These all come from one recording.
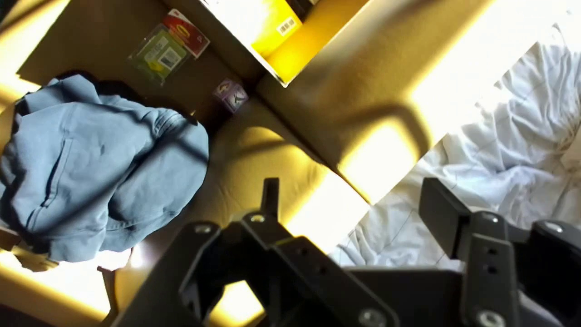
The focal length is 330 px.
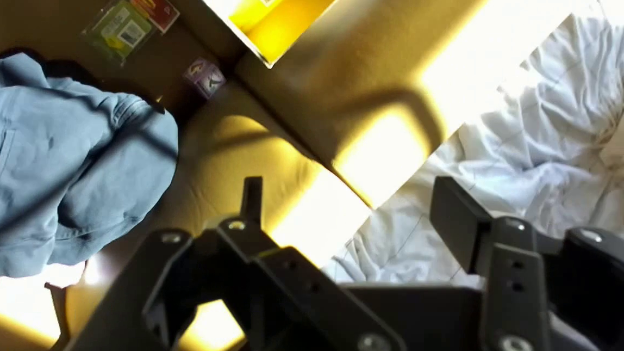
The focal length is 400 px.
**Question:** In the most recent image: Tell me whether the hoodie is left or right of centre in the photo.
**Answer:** left

